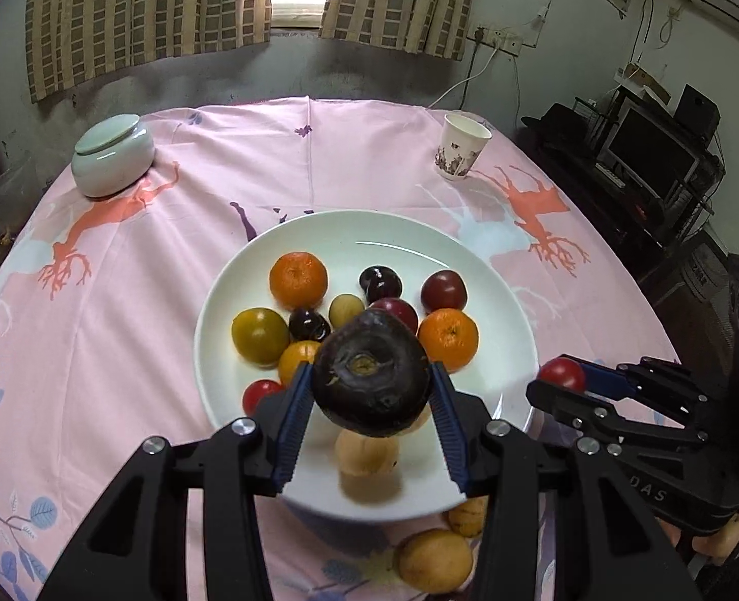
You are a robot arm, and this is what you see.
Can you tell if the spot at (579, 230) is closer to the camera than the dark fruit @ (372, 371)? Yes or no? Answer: No
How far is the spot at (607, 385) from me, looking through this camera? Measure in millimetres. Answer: 145
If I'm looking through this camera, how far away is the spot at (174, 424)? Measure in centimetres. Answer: 18
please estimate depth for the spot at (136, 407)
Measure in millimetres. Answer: 177
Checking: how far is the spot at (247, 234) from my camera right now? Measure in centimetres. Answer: 29
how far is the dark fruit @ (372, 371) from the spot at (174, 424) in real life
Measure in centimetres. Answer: 17
